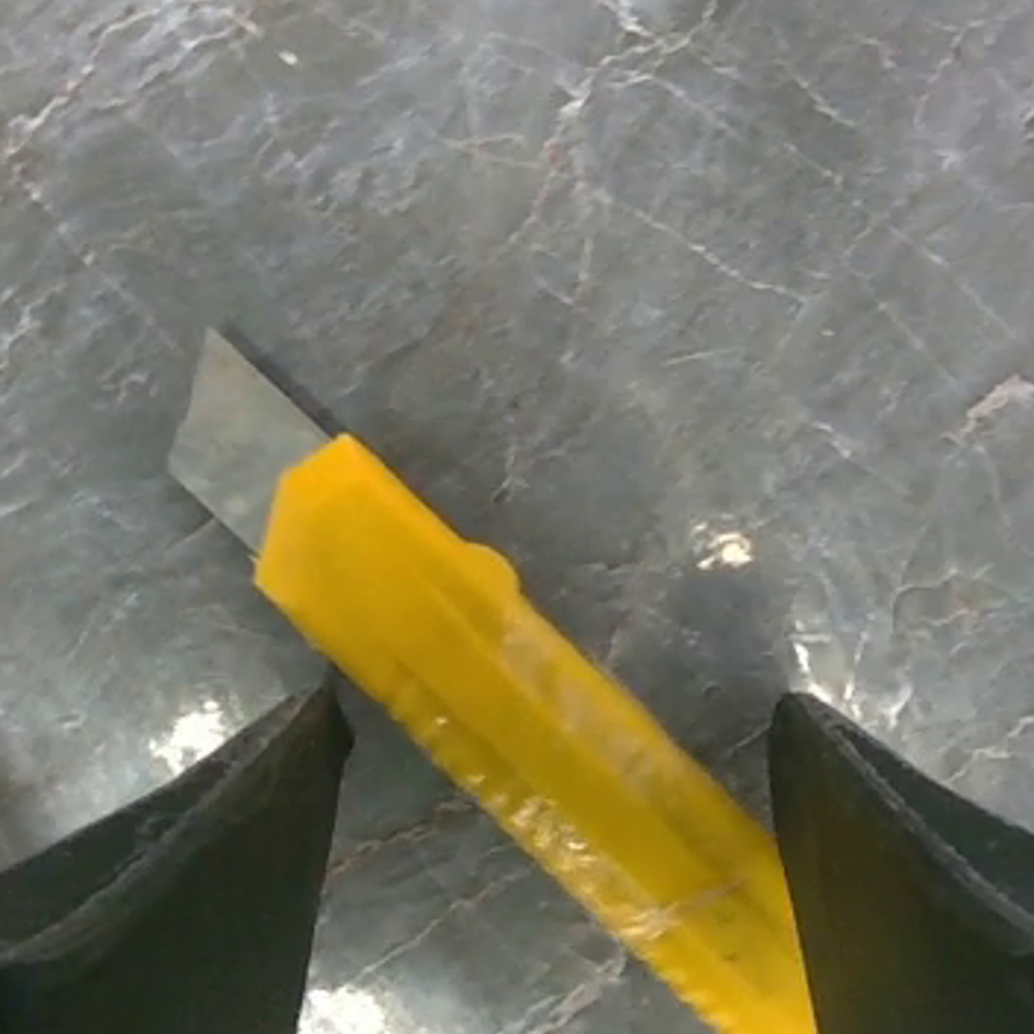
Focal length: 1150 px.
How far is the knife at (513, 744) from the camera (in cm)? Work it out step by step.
Real size ≈ 2.3 cm
Endpoints: (468, 791), (591, 665)
Size in pixels = sqrt((591 - 468)^2 + (791 - 665)^2) = 176 px
Distance = focal length * real size / size in pixels = 1150 * 2.3 / 176 = 15.0 cm
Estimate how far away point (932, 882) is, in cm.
8.8
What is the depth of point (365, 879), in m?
0.155
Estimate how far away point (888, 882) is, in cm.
9.9
